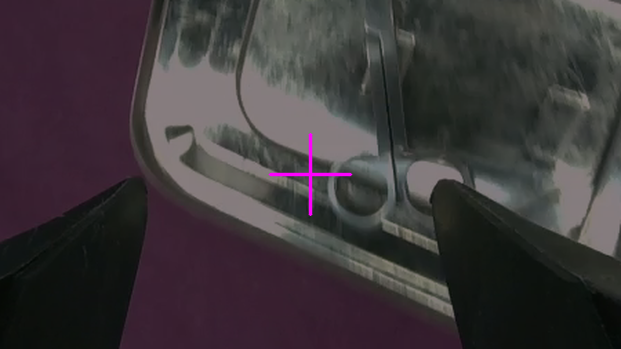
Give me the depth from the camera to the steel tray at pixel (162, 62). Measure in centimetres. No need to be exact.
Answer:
22cm
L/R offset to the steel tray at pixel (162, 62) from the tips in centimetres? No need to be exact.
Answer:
5cm left
